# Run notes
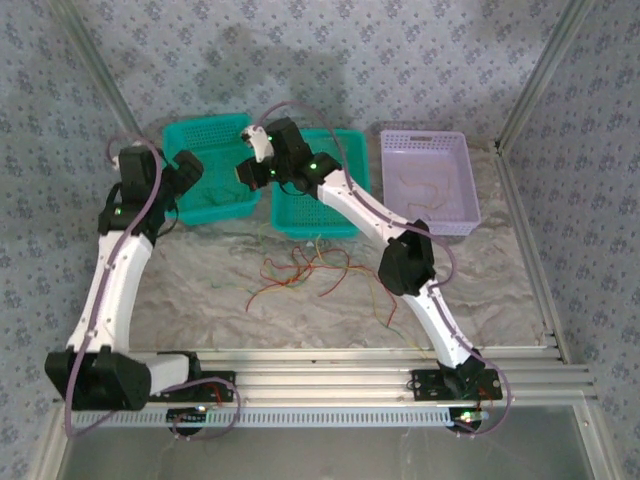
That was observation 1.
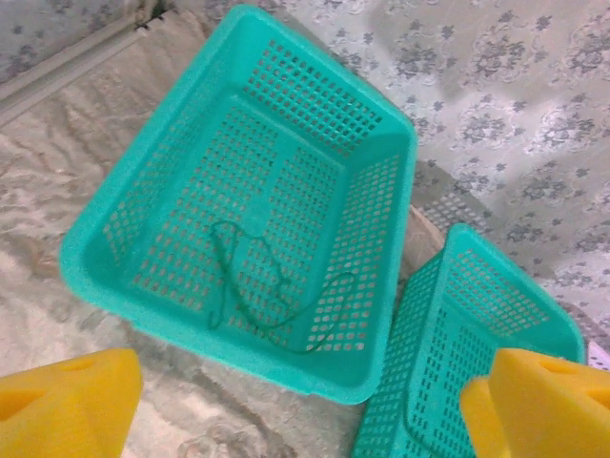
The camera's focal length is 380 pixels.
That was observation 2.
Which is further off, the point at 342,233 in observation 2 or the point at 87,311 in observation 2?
point at 342,233 in observation 2
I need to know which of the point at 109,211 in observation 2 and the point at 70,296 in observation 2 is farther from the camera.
point at 70,296 in observation 2
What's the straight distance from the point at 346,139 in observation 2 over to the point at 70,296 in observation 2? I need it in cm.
36.2
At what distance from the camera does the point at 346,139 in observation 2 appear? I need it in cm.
50.3
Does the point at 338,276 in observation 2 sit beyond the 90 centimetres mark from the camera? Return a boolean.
false
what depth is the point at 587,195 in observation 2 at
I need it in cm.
45.6
